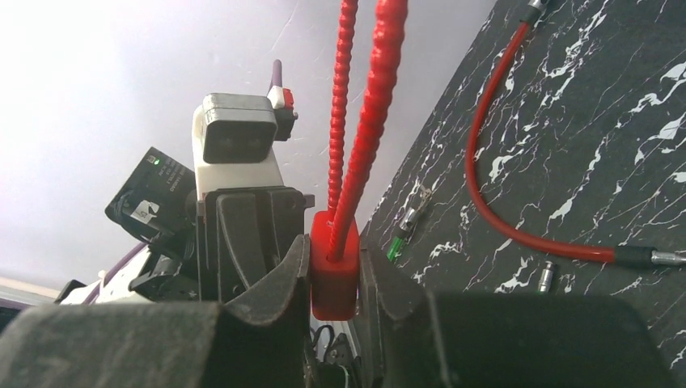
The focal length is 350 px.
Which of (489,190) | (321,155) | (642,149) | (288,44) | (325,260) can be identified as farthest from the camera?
(321,155)

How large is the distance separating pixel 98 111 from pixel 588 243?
77.9 centimetres

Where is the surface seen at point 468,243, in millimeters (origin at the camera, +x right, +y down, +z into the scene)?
(168, 62, 470)

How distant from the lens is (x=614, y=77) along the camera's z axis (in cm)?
37.3

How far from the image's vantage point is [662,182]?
0.295 m

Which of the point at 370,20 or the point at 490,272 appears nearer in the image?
the point at 490,272

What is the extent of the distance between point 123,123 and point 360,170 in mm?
718

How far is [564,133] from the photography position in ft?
1.322

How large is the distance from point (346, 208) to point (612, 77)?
1.378ft

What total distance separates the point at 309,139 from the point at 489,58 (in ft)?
1.209

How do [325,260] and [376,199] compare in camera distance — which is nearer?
[325,260]

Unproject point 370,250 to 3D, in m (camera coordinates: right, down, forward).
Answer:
(0.009, 0.019, 0.126)

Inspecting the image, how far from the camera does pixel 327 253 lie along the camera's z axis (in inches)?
5.02

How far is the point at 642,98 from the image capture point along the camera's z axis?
33.8cm

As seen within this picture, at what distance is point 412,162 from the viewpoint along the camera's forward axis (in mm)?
693

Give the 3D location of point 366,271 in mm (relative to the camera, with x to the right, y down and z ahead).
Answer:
(7, 22, 106)

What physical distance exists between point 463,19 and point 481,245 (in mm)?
493

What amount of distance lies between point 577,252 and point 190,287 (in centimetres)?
35.7

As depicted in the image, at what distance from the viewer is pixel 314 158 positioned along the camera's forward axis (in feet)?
2.475

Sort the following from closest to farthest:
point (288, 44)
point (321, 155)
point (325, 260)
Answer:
point (325, 260), point (288, 44), point (321, 155)

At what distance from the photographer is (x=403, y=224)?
1.952 feet

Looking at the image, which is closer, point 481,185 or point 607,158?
point 607,158

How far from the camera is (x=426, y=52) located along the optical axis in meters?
0.712
